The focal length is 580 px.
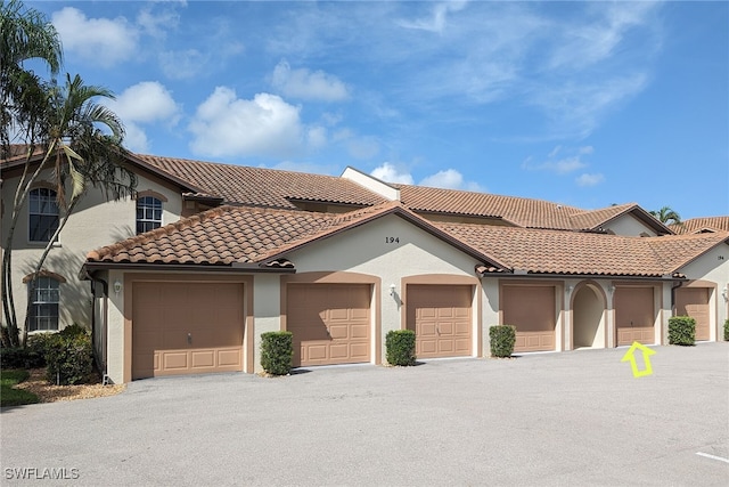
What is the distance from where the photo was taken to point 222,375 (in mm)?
14016

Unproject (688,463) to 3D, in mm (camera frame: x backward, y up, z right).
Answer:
(-7391, -2823, 4162)

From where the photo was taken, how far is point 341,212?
2491 cm

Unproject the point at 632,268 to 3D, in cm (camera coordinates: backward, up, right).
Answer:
(-2198, -96, 1025)

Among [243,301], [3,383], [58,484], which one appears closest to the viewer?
[58,484]

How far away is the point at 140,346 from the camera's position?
13508 mm

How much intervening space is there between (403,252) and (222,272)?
216 inches

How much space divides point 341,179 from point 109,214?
1437 centimetres

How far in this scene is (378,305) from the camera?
53.4ft

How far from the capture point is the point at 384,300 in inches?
645

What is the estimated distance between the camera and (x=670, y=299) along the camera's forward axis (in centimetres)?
2302

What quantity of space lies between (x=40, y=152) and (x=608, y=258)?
66.4 ft

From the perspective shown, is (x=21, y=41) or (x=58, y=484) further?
(x=21, y=41)

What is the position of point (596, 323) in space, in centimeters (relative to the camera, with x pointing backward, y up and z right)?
(-2144, -297, 863)

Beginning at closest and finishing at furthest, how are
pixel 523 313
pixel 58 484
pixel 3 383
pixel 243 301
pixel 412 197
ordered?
1. pixel 58 484
2. pixel 3 383
3. pixel 243 301
4. pixel 523 313
5. pixel 412 197

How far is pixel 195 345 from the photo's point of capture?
46.4ft

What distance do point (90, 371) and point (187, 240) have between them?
380 centimetres

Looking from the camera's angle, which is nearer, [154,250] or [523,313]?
[154,250]

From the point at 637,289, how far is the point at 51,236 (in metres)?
21.0

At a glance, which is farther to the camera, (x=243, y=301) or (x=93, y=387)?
(x=243, y=301)

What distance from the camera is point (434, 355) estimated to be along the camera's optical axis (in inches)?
688

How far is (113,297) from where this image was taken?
1302 cm

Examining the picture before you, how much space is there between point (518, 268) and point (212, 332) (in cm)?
984
